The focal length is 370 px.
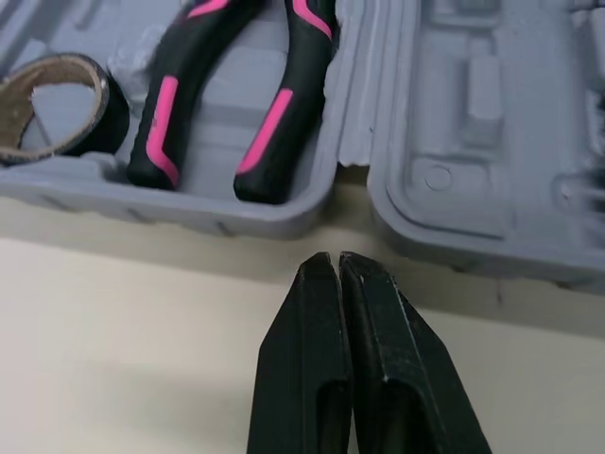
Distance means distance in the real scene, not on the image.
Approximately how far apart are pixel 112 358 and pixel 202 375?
0.99 inches

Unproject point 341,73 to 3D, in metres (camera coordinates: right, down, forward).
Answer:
(0.010, -0.043, 0.102)

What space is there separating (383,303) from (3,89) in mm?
129

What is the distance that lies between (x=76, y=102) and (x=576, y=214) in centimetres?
14.9

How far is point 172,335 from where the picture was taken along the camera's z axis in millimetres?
98

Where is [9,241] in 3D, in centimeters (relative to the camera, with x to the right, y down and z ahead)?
(-8.9, 0.3, 11.0)

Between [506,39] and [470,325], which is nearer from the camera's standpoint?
[470,325]

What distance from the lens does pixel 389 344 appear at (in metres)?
0.06

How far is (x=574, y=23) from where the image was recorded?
0.12 m

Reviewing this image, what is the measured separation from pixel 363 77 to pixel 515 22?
0.07 metres

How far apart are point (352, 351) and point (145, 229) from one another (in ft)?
0.24

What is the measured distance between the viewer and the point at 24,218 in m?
0.11

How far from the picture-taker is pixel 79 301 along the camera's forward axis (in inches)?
4.03

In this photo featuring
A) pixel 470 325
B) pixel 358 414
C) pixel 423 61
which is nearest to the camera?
pixel 358 414

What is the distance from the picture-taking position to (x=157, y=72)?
11.0 cm

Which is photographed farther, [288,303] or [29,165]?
[29,165]

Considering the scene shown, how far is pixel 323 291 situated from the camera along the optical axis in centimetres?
7.7

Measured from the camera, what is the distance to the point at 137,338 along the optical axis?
98 mm

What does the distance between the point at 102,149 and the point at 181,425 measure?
0.08 meters

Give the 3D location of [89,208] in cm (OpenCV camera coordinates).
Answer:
(-6.1, -0.6, 10.5)

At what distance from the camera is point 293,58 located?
10.7 centimetres

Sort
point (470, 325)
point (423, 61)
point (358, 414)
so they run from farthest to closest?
point (423, 61), point (470, 325), point (358, 414)
